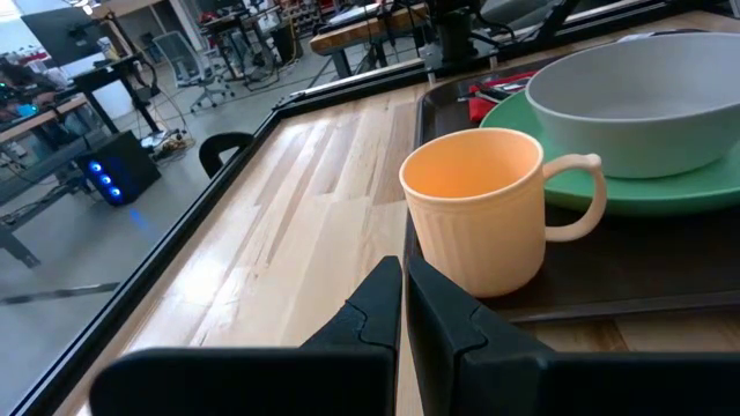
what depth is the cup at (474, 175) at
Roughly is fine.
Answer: 27cm.
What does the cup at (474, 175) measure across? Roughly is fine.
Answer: 12cm.
